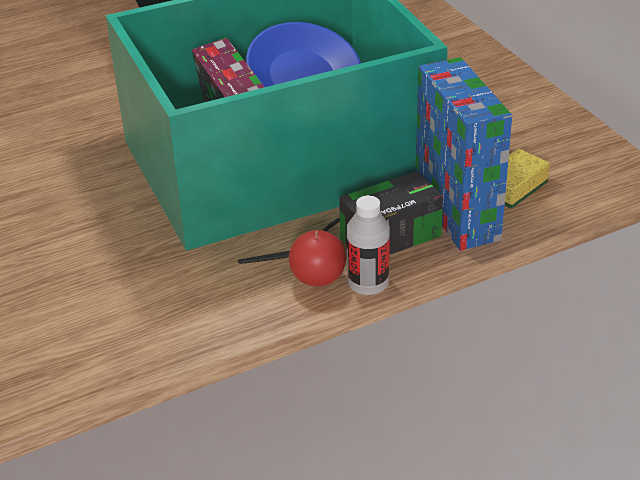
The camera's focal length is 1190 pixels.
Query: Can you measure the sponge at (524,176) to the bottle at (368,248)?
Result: ~0.31m
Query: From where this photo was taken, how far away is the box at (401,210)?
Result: ~1.59m
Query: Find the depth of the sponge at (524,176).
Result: ~1.70m
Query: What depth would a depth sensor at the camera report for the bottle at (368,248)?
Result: ~1.51m
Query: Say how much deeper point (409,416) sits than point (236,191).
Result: ~0.63m
